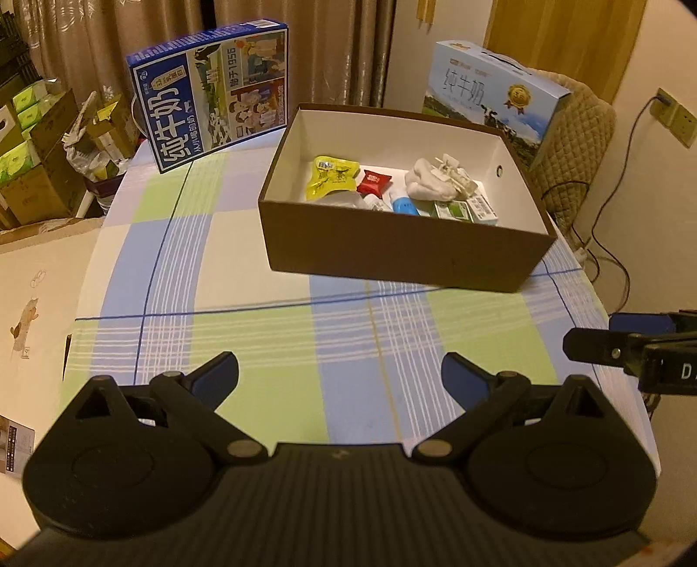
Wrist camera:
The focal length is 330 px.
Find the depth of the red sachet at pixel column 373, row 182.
I'd estimate 49.0 cm.
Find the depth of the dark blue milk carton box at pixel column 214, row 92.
I'd estimate 46.7 cm.
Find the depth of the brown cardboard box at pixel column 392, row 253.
I'd estimate 36.5 cm.
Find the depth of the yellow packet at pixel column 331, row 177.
I'd estimate 49.4 cm.
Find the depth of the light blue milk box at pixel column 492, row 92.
I'd estimate 49.7 cm.
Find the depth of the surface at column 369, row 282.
I'd estimate 41.1 cm.
